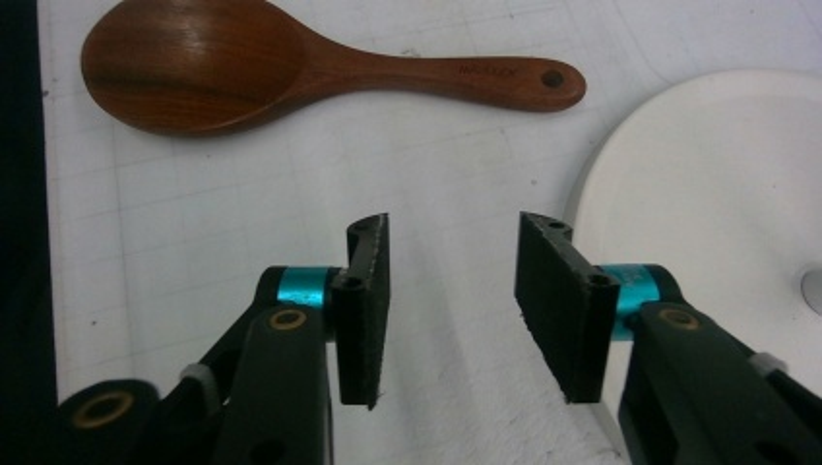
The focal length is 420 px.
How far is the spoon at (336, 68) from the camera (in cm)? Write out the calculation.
Physical size: about 20.4 cm
Endpoints: (82, 68), (574, 68)
Size in pixels = 574 - 82 = 492 px
Distance from the camera = focal length * physical size / size in pixels = 420 * 20.4 / 492 = 17.4 cm
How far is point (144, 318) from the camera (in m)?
0.157
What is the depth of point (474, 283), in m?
0.166
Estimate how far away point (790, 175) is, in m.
0.172
